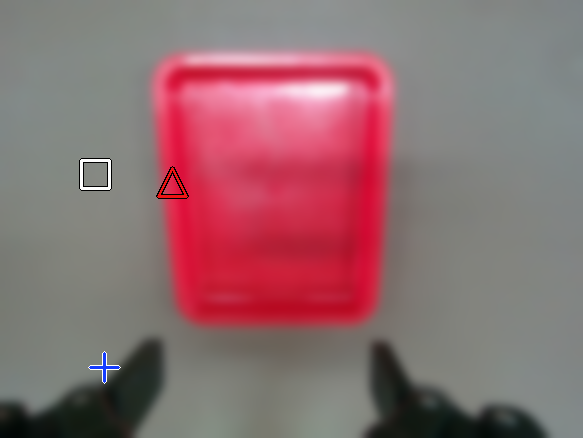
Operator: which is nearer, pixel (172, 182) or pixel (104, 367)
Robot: Pixel (172, 182)
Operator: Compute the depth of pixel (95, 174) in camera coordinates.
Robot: 17.4 inches
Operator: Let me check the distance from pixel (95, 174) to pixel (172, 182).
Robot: 4.4 inches
